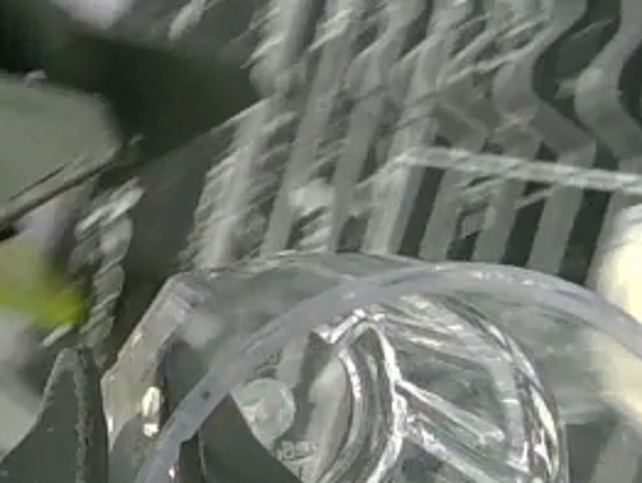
For this image, is the surface at (x=248, y=185) less than 50 cm away from the camera? Write 1 for yes and 0 for no.
0
Which is further into the scene, the surface at (x=270, y=459) or the surface at (x=412, y=187)? Tell me briefly.
Looks like the surface at (x=412, y=187).
What's the depth to the surface at (x=15, y=45)? No need to be exact. Tell me briefly.
I'd say 32 cm.
From the surface at (x=106, y=126), how far is the surface at (x=248, y=185)? No need to be exact. Tell me briefly.
It comes to 42 cm.
Can you estimate how far the surface at (x=15, y=45) is from the surface at (x=412, y=187)? No need to be exact. Tell me briefly.
Approximately 27 cm.
Tell me the distance from the camera to the surface at (x=106, y=126). No need to be exact. Tell me briefly.
About 22 cm from the camera.
What's the straight distance from the surface at (x=270, y=459) over to the surface at (x=135, y=1)? No need to be exact. Tell me briefly.
That's roughly 77 cm.
